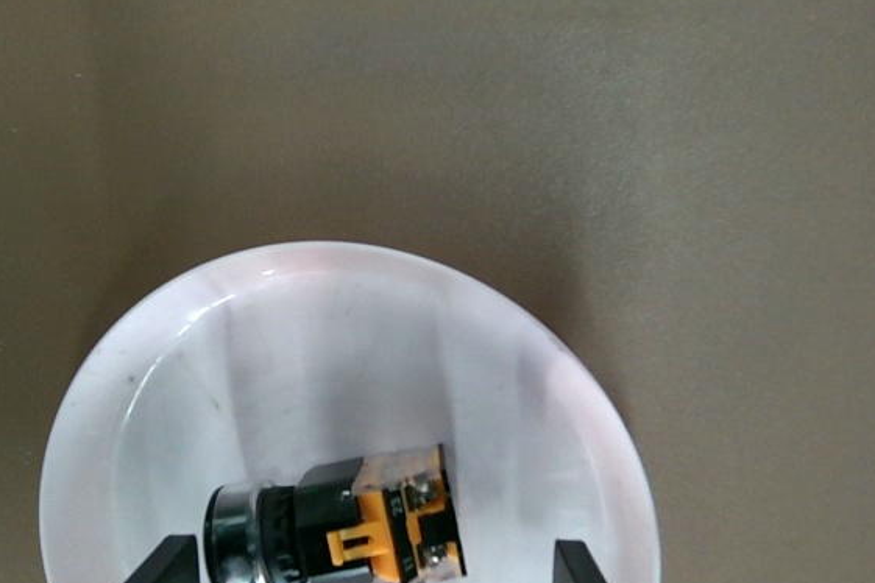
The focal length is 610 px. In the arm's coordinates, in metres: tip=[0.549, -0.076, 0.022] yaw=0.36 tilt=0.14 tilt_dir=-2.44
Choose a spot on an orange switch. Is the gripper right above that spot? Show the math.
Orange switch: pixel (340, 535)
Where the gripper would land: (382, 554)
Offset right in the picture ≈ -0.007 m
Offset up in the picture ≈ 0.011 m
Picture right, in the arm's axes = (cos(yaw), sin(yaw)) = (cos(0.36), sin(0.36)) = (0.936, 0.352)
Picture up, in the arm's axes = (-sin(yaw), cos(yaw)) = (-0.352, 0.936)
Move = offset right * picture right + offset up * picture up = -0.007 * (0.936, 0.352) + 0.011 * (-0.352, 0.936) = (-0.010, 0.008) m
Target = tip + move = (0.549, -0.076) + (-0.010, 0.008) = (0.539, -0.068) m
Distance to move = sqrt((-0.010)^2 + 0.008^2) = 0.013 m
Lined up (within 0.02 m)? 0.013 < 0.02, so yes
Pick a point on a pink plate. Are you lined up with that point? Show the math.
Pink plate: pixel (170, 393)
Where the gripper would land: (382, 554)
Offset right in the picture ≈ -0.070 m
Offset up in the picture ≈ 0.037 m
Picture right, in the arm's axes = (cos(yaw), sin(yaw)) = (cos(0.36), sin(0.36)) = (0.936, 0.352)
Picture up, in the arm's axes = (-sin(yaw), cos(yaw)) = (-0.352, 0.936)
Move = offset right * picture right + offset up * picture up = -0.070 * (0.936, 0.352) + 0.037 * (-0.352, 0.936) = (-0.079, 0.010) m
Target = tip + move = (0.549, -0.076) + (-0.079, 0.010) = (0.470, -0.066) m
Distance to move = sqrt((-0.079)^2 + 0.010^2) = 0.080 m
Lined up (within 0.02 m)? 0.080 >= 0.02, so no
